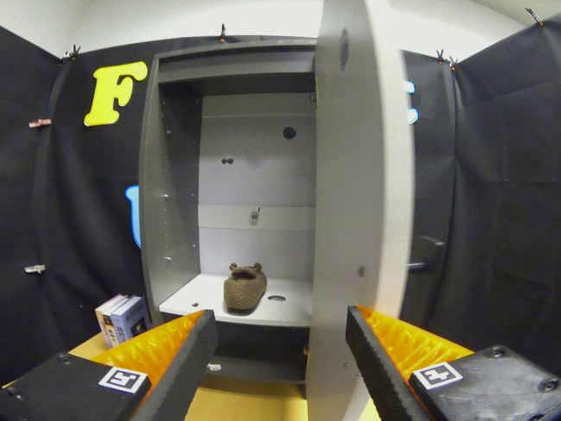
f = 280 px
The actual distance between the brown shoe at (243, 287) and the spot at (275, 125) is close to 52.2 centimetres.
The z-distance from the camera to the spot at (51, 145) is 83.4 centimetres.
The segment joining the spot at (64, 71) and the spot at (185, 54) has a length of 93.5 centimetres.
